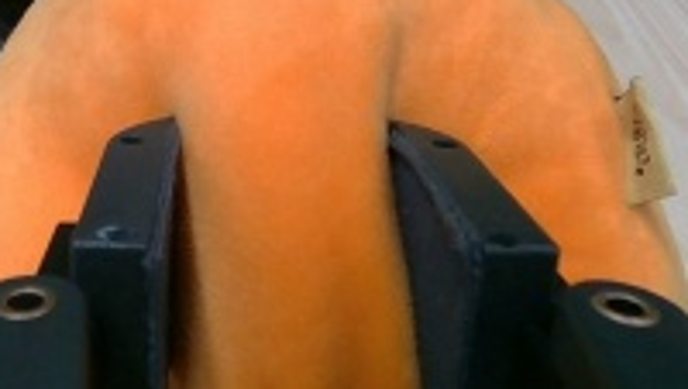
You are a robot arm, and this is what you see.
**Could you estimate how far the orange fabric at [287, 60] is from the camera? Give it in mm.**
90 mm

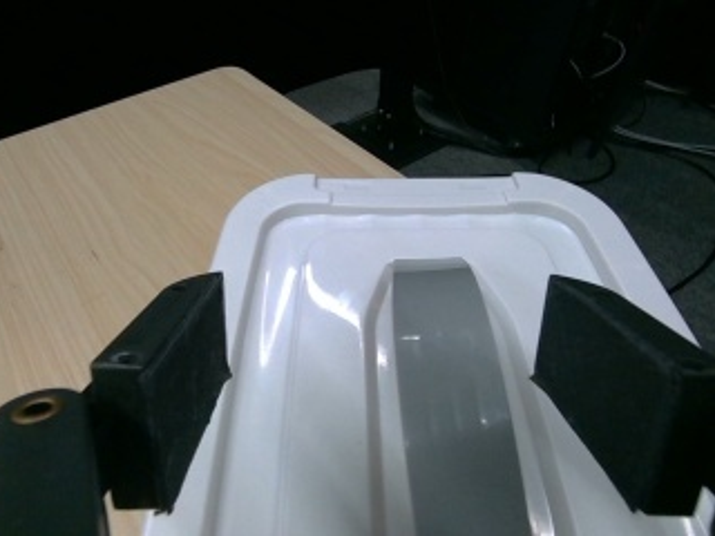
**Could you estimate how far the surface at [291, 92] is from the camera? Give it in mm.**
1537 mm

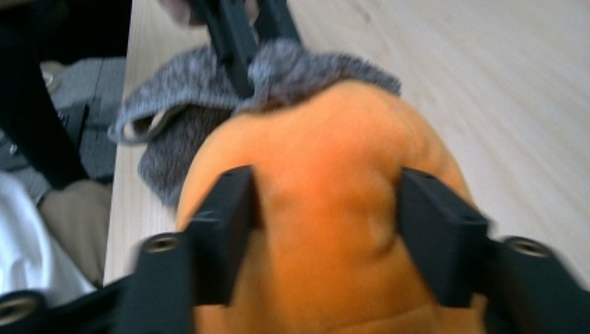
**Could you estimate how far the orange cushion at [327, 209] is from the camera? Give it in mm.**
87 mm

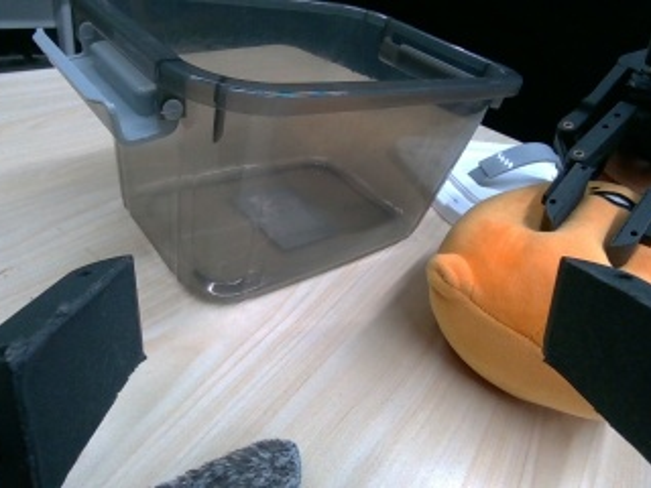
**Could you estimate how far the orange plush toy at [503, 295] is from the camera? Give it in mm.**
208 mm

